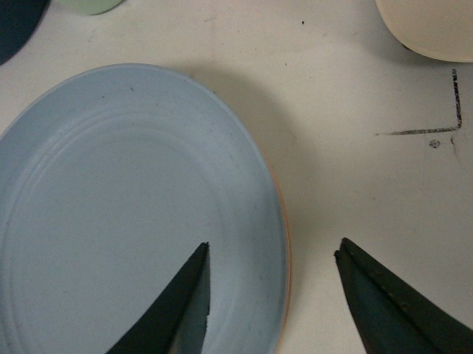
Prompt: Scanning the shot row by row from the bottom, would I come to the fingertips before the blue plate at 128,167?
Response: Yes.

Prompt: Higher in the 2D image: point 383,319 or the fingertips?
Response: The fingertips.

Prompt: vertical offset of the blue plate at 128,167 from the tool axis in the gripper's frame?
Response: Down: 2.5cm.

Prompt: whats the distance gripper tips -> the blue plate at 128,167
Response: 13.8cm.

